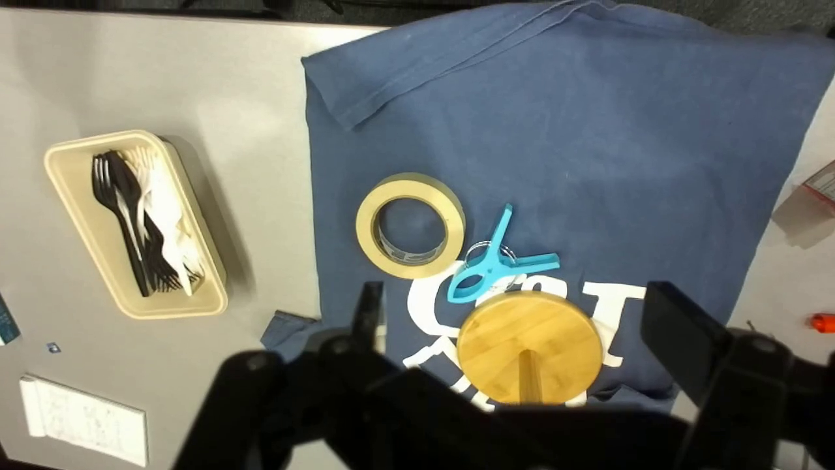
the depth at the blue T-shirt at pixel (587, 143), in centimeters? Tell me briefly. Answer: Along the camera's viewing axis, the blue T-shirt at pixel (587, 143) is 44.7 cm out.
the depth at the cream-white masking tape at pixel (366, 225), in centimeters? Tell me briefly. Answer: Along the camera's viewing axis, the cream-white masking tape at pixel (366, 225) is 50.4 cm out.
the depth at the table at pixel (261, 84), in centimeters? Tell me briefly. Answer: Along the camera's viewing axis, the table at pixel (261, 84) is 47.0 cm out.
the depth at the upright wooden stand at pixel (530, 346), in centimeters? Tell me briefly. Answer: Along the camera's viewing axis, the upright wooden stand at pixel (530, 346) is 54.9 cm out.
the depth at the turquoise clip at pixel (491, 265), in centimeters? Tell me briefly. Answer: Along the camera's viewing axis, the turquoise clip at pixel (491, 265) is 49.3 cm out.
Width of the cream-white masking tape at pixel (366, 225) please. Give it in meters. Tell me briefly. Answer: The real-world width of the cream-white masking tape at pixel (366, 225) is close to 0.115 m.
